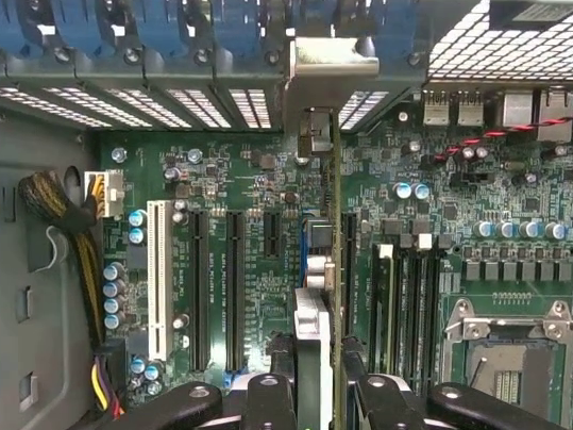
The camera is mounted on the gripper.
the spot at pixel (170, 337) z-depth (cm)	23.0
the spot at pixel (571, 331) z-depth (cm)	23.4
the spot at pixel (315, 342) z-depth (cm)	13.1
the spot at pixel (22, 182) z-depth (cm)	16.6
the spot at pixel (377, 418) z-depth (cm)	8.7
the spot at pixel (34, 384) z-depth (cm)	18.1
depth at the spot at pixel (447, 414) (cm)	9.4
